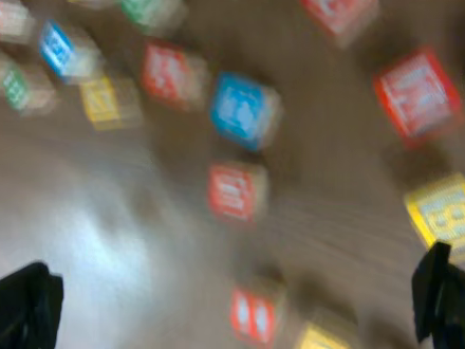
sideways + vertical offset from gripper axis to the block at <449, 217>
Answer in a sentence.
Go 117 millimetres right and 29 millimetres down.
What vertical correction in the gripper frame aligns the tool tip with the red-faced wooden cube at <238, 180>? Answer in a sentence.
Shift 37 millimetres down.
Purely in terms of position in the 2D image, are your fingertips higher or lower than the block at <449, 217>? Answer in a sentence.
In the 2D image, the fingertips appear lower than the block at <449, 217>.
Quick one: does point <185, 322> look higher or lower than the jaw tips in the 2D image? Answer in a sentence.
In the 2D image, point <185, 322> appears lower than the jaw tips.
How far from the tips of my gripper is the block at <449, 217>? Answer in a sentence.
I'd put it at 142 millimetres.
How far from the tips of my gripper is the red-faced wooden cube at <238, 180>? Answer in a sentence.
I'd put it at 135 millimetres.
